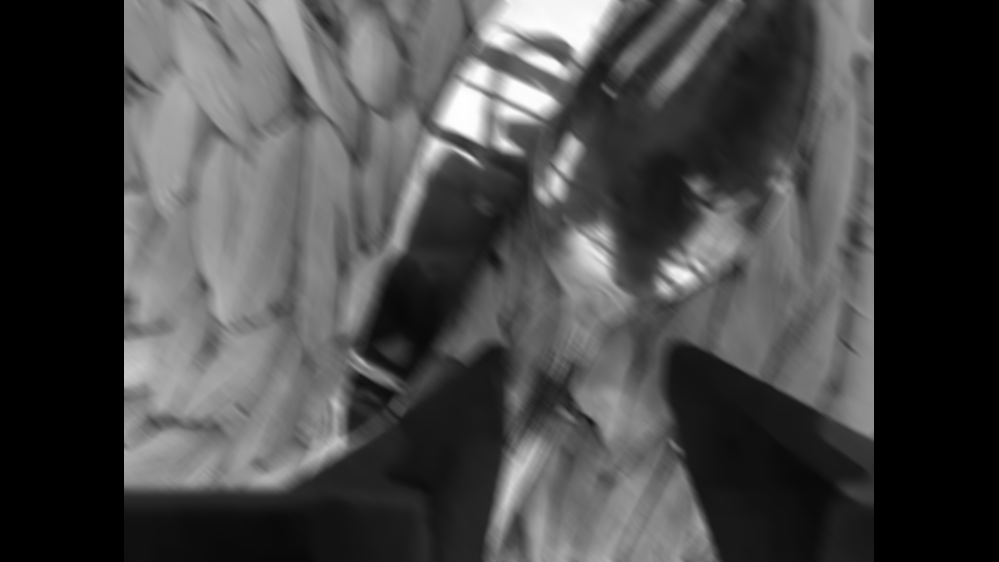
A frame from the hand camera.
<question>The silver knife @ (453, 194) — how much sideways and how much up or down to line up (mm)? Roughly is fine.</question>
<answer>left 27 millimetres, up 33 millimetres</answer>
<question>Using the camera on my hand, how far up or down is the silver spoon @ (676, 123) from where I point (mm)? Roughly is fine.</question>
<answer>up 46 millimetres</answer>
